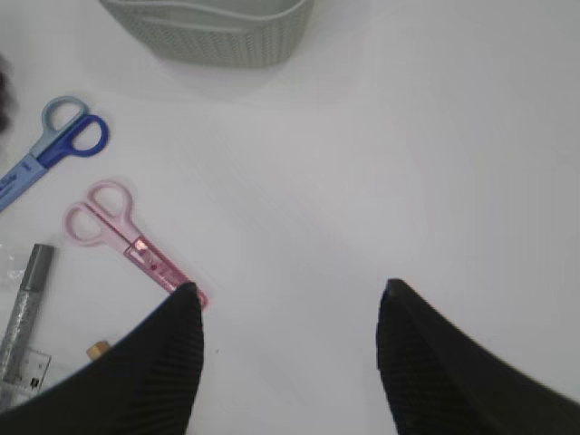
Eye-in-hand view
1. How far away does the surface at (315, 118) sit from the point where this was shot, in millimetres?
349
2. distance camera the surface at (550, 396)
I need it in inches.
2.7
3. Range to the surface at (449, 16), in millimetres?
366
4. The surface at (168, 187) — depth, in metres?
0.338
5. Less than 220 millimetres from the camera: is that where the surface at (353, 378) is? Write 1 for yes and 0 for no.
0
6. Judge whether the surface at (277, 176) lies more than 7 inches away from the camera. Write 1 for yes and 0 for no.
1
